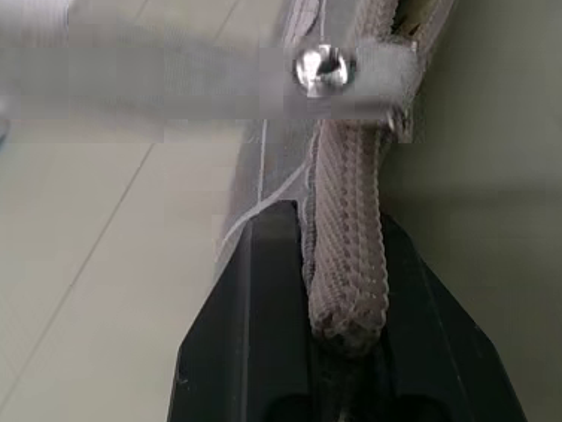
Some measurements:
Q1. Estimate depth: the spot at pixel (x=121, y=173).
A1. Approx. 29.3 cm.

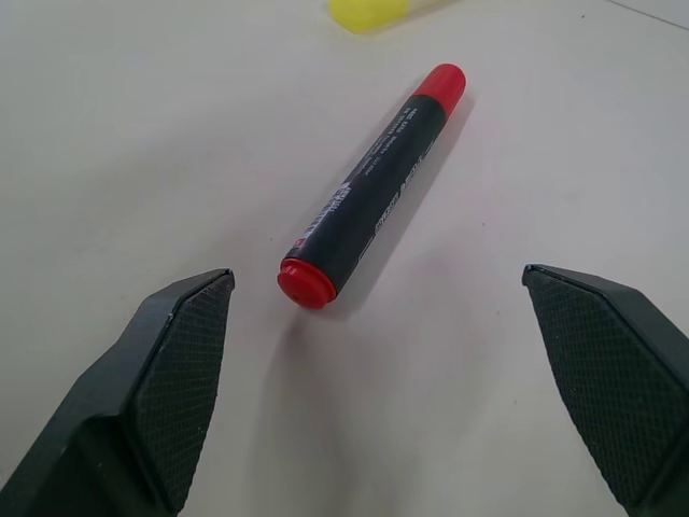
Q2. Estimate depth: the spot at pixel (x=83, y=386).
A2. Approx. 6.0 cm.

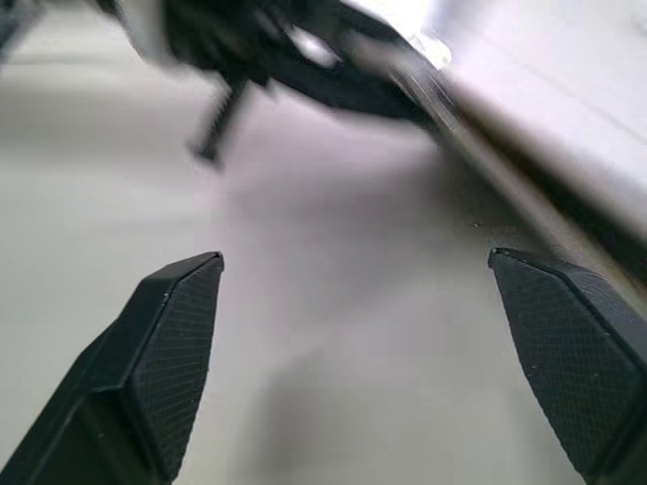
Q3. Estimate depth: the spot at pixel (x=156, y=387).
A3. Approx. 6.2 cm.

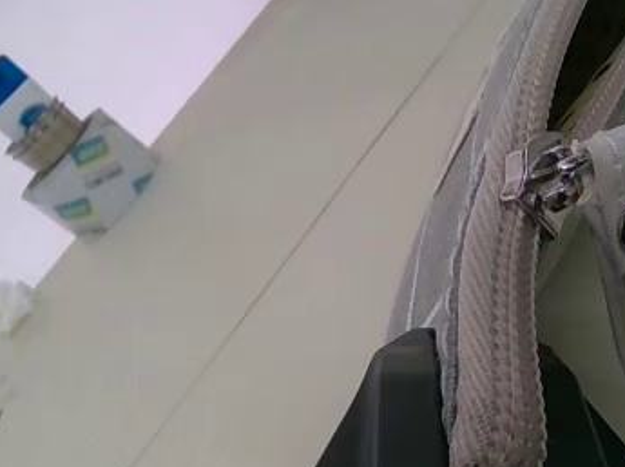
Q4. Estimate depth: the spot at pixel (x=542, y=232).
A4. Approx. 7.8 cm.

